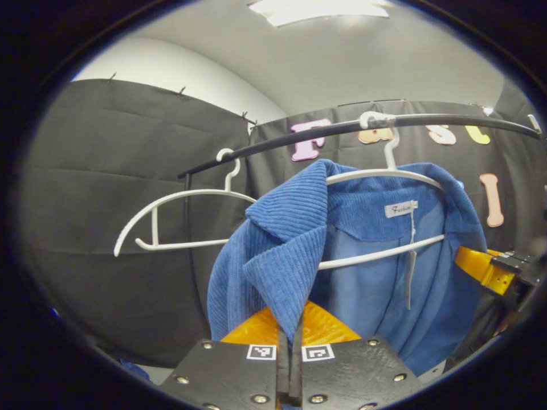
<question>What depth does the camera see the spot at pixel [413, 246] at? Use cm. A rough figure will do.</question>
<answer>~17 centimetres.</answer>
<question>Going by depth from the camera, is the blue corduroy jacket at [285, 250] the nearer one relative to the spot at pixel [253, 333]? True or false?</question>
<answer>False.</answer>
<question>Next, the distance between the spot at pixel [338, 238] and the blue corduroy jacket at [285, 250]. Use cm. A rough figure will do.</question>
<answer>~8 centimetres.</answer>
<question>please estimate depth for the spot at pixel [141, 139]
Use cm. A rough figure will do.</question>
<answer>~75 centimetres.</answer>
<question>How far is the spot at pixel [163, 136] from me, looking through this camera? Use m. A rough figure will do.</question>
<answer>~0.87 metres.</answer>
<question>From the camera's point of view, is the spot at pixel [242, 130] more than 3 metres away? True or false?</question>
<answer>False.</answer>
